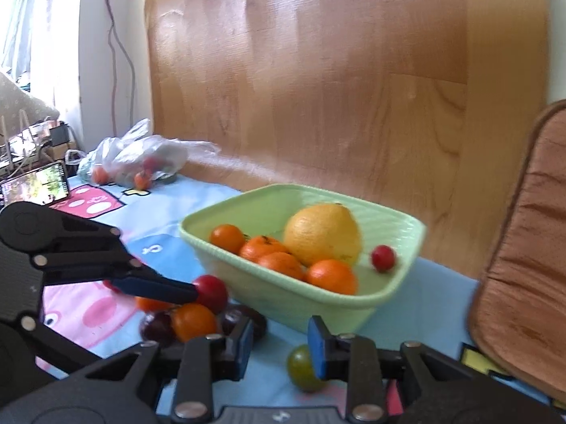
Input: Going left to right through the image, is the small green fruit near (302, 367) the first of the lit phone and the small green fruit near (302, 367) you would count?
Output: no
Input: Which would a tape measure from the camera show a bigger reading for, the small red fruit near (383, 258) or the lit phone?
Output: the lit phone
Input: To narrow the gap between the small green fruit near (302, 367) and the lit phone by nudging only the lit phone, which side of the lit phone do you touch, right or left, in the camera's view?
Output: left
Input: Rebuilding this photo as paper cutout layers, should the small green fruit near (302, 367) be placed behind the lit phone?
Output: no
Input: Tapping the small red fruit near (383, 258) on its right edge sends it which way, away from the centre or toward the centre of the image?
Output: toward the centre
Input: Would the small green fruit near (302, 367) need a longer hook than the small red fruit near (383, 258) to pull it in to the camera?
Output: no
